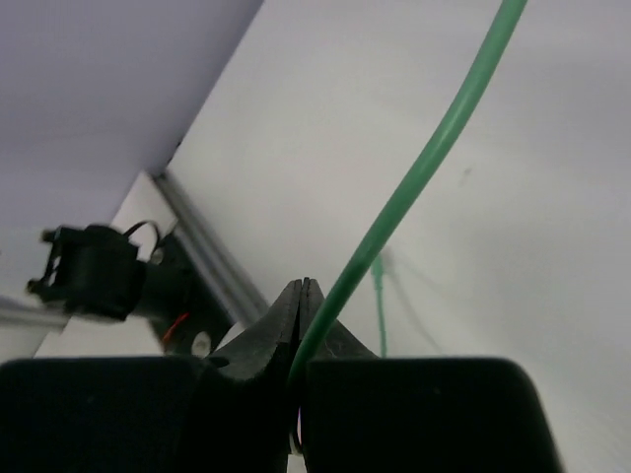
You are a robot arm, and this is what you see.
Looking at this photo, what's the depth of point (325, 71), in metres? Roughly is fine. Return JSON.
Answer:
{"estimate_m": 0.41}
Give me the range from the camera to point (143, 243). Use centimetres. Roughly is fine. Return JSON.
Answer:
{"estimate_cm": 56}
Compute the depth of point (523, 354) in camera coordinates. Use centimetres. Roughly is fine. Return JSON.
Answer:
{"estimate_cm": 22}
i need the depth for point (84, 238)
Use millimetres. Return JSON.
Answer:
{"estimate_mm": 353}
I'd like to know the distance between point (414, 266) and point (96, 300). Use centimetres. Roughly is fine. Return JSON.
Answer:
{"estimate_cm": 28}
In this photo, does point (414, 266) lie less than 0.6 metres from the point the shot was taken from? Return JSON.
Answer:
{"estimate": true}
